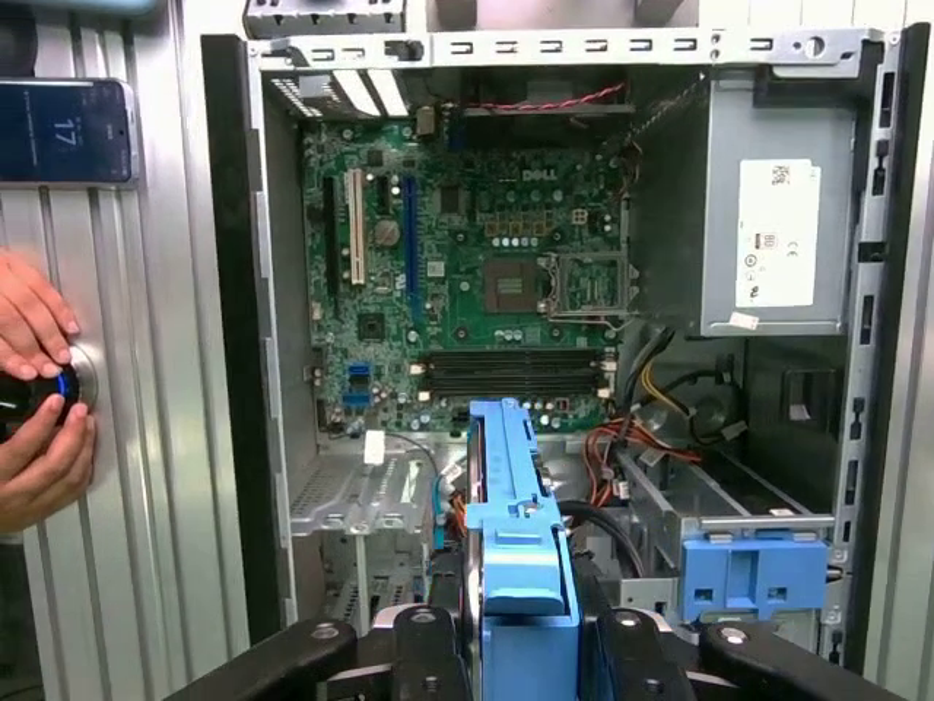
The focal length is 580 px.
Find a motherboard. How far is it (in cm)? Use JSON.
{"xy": [469, 269], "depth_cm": 45.1}
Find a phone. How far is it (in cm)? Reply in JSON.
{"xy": [66, 130], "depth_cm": 43.9}
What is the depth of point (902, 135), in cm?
29.0
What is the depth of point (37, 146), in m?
0.44
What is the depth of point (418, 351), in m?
0.46
